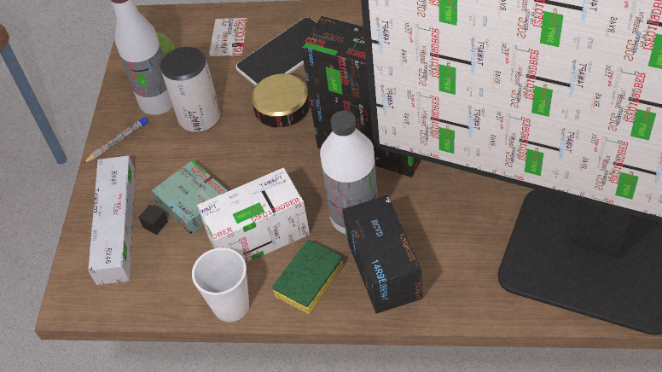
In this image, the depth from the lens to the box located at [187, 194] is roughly 1.32 m.
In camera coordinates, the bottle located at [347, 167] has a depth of 1.17 m.
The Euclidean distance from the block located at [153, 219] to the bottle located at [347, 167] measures 0.30 m.
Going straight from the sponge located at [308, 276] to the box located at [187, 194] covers 0.22 m.
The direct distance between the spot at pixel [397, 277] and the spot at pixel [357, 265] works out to 0.10 m.
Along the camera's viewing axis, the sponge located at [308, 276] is 1.22 m out.
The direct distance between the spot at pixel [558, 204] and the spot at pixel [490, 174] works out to 0.16 m.
